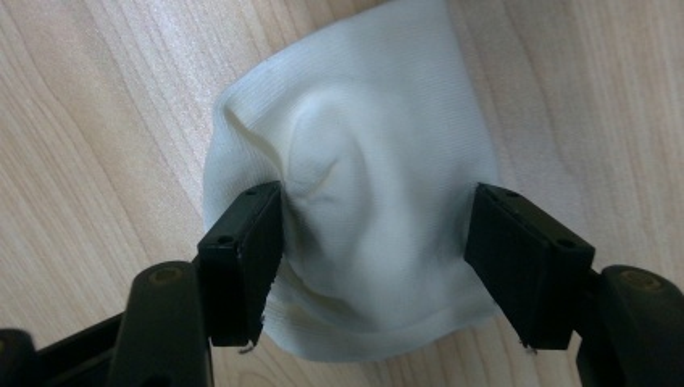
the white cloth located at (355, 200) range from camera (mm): 91
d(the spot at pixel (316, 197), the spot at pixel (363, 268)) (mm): 24
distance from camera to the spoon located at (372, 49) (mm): Not visible
